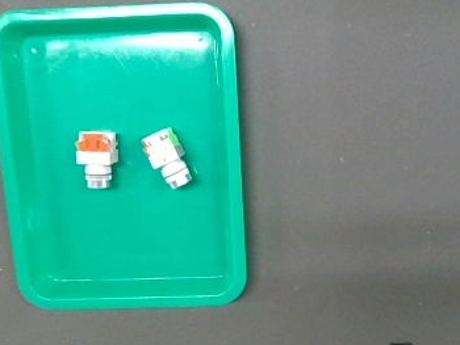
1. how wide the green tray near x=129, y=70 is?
26.2 cm
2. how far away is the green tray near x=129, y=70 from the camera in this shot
56.3 cm
